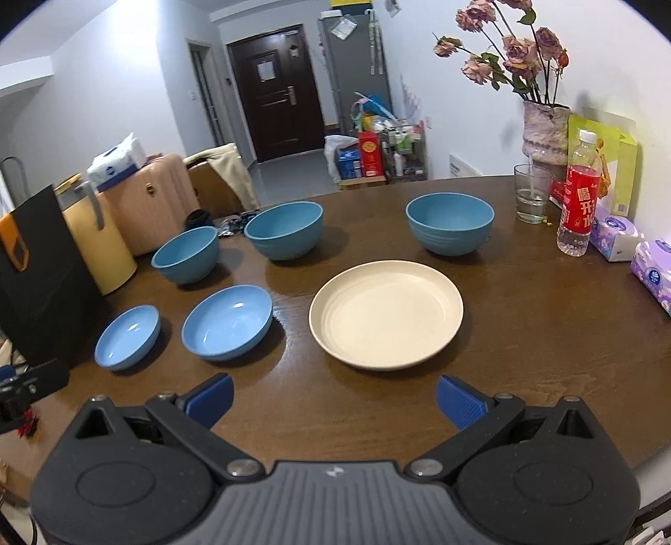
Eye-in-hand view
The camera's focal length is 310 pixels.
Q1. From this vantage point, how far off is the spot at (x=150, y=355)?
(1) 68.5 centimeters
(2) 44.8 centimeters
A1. 2

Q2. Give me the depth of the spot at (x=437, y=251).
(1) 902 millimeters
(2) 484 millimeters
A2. 2

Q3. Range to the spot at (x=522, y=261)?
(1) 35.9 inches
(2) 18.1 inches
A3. 2

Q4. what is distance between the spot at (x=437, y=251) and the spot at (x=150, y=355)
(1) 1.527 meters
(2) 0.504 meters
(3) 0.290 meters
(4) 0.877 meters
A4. 2

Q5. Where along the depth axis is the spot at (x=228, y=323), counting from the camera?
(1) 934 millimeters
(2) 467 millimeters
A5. 2

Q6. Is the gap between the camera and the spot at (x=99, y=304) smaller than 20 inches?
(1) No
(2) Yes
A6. 1

